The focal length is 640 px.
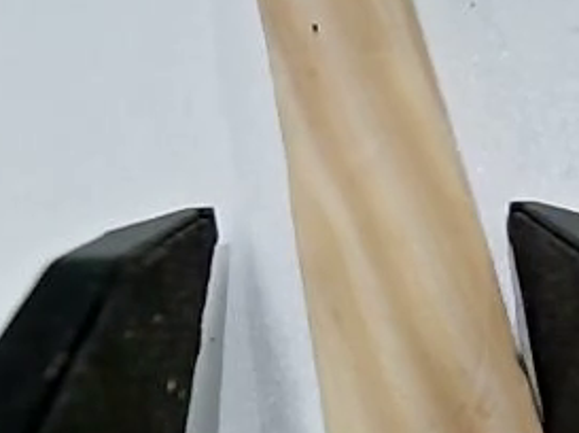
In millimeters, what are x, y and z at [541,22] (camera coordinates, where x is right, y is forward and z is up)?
(46, 112, 36)

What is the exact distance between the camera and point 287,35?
106mm

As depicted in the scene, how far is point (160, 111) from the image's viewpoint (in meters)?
0.127

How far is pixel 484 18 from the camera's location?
115mm

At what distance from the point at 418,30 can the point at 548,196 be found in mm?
35

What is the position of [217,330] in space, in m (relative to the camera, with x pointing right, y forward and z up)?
(-0.012, 0.112, -0.019)

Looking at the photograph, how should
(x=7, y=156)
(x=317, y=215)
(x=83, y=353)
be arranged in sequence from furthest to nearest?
1. (x=7, y=156)
2. (x=317, y=215)
3. (x=83, y=353)

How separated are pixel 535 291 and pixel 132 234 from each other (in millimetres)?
54

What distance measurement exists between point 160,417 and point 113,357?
0.015 metres

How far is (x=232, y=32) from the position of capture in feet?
0.422

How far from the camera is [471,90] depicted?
11.2cm

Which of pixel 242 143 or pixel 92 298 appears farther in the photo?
pixel 242 143

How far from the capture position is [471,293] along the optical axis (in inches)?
3.39

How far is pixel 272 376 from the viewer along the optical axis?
10.7 cm

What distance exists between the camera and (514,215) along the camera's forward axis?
0.304 ft

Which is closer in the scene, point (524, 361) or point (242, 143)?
point (524, 361)

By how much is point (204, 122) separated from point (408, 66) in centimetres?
4.3

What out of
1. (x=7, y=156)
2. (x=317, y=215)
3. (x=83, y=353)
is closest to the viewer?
(x=83, y=353)

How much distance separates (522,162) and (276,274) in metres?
0.047

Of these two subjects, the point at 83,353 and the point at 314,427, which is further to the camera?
the point at 314,427

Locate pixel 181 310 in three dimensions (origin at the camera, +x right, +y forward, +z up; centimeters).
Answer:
(-1.4, 9.0, -1.3)

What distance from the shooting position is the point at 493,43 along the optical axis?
4.46 inches

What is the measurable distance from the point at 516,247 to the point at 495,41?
4.4 cm
